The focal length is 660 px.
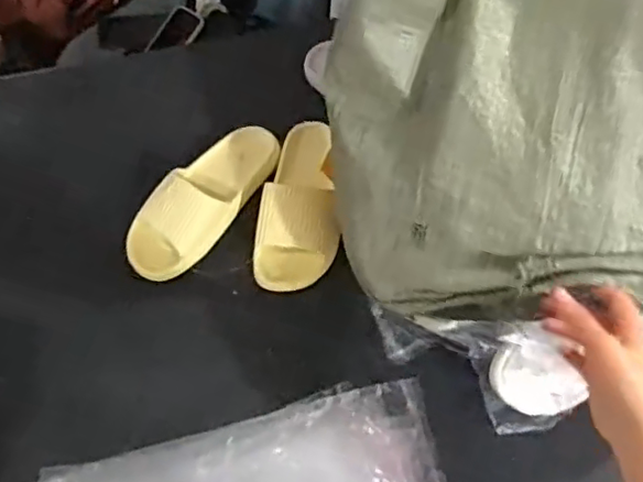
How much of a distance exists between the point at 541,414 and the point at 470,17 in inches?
16.00

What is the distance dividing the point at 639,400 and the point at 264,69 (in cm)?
113.7

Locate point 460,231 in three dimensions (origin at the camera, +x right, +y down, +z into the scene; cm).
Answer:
(12.7, -0.9, 59.2)

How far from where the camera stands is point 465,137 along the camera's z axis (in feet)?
1.897

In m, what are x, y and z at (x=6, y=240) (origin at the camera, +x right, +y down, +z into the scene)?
(-0.396, -0.001, 0.849)

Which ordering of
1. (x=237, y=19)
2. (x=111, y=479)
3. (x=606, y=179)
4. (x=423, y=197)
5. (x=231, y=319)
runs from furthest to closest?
(x=237, y=19), (x=231, y=319), (x=111, y=479), (x=423, y=197), (x=606, y=179)

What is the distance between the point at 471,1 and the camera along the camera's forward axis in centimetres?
58.5

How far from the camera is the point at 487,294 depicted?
58.8 cm

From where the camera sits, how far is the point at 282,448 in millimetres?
688

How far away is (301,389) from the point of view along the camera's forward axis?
77.1 centimetres

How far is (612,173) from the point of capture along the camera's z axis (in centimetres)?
54.3

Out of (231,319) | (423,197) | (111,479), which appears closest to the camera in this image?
(423,197)

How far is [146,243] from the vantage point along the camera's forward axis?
2.733 feet

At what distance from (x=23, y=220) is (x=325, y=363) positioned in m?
0.429

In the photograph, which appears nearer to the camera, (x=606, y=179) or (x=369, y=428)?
(x=606, y=179)

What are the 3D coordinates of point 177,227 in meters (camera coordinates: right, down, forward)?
(-0.181, -0.017, 0.843)

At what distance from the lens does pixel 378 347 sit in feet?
2.472

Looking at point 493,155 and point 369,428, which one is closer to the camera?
point 493,155

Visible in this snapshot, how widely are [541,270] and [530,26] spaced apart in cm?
21.8

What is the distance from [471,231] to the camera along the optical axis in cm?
58.7

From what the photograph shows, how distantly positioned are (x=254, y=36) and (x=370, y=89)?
0.879 m

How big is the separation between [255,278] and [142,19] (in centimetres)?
98.3

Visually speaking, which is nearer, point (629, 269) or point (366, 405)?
point (629, 269)
